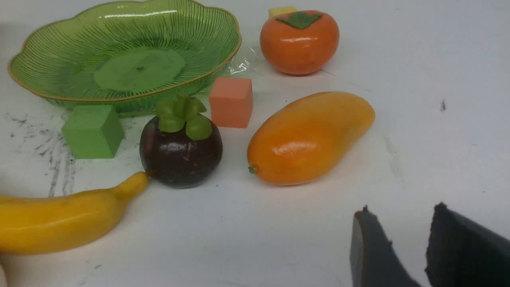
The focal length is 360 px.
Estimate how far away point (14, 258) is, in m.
0.262
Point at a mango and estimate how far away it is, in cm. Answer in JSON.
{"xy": [308, 137], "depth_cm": 28.0}
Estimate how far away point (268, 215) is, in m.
0.290
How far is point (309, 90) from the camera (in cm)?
42.3
